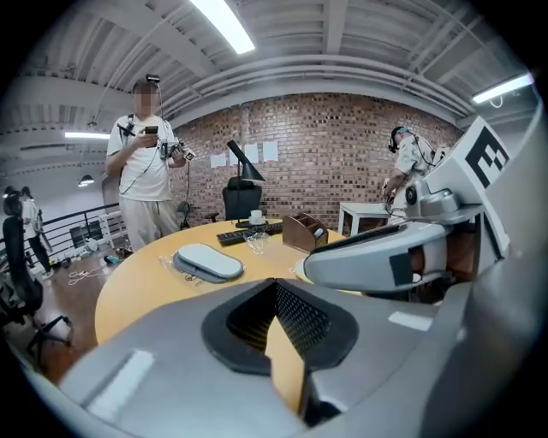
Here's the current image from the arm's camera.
(1) Now determine: the surface at (306, 160) or the surface at (187, 186), which is farther from the camera?
Solution: The surface at (187, 186).
(2) At what distance from the camera does the surface at (196, 291) appear? Write numbers in words.
Solution: Twenty-six centimetres.
(3) What distance separates the surface at (265, 162) from the camera? Write numbers in words.
Solution: One hundred seventy-seven centimetres.
(4) What distance separates the surface at (198, 197) from the camera? Write numbers in words.
Solution: Two hundred fifteen centimetres.
(5) how far away is the surface at (198, 157) from the camera in this shot
Write numbers in words.
Solution: One hundred ninety-eight centimetres.
(6) What's the length of the vector from the surface at (196, 291) to the surface at (198, 157)? Write numbers in words.
Solution: Two hundred thirty-nine centimetres.
(7) I want to know how far the surface at (310, 318) is from the camera. Write numbers in words.
Solution: Six centimetres.
(8) Give the 3D distance separating the surface at (310, 318) and the surface at (187, 186). Write numbers in words.
Solution: Two hundred seventy-four centimetres.
